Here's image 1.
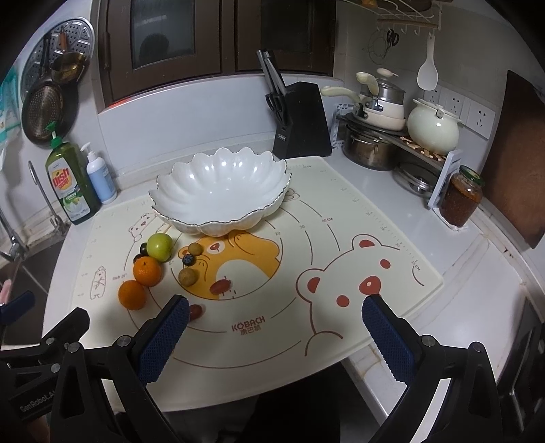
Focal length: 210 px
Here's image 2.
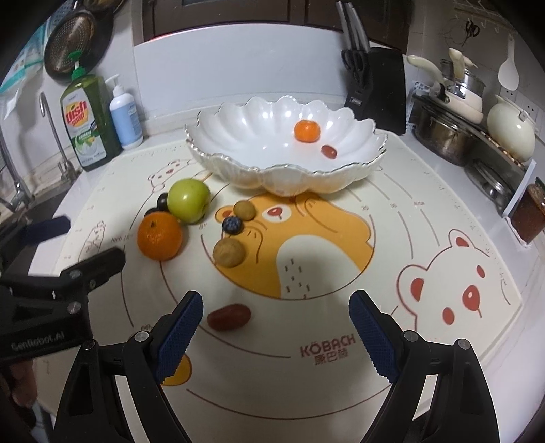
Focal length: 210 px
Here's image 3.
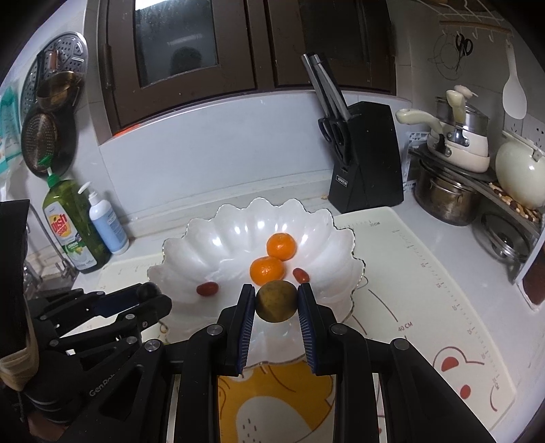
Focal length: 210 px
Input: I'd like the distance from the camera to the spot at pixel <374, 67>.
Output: 38.5cm
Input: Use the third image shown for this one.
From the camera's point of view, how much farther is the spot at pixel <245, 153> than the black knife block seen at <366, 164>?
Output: 6.4cm
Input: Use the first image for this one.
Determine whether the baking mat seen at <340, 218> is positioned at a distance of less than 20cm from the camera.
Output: no
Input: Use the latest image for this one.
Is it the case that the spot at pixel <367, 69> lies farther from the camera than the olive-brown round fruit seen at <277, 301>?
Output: yes
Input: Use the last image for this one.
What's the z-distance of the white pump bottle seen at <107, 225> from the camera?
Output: 35.4cm
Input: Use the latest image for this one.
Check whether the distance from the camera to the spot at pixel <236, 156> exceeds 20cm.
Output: yes
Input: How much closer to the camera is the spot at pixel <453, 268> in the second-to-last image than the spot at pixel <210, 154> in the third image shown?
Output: 21.6cm
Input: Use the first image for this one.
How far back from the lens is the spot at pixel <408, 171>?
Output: 47.6cm
